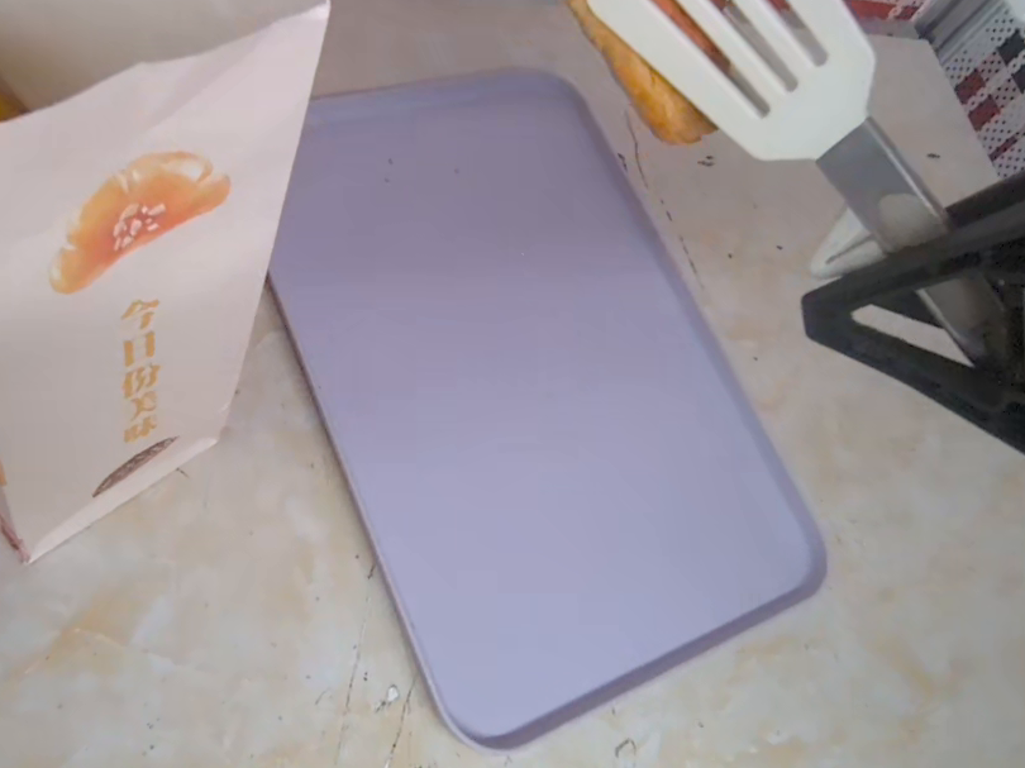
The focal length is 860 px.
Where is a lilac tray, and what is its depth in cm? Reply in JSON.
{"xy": [591, 529], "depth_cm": 48.6}
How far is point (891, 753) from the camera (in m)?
0.486
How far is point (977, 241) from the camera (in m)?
0.227
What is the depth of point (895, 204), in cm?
25.4
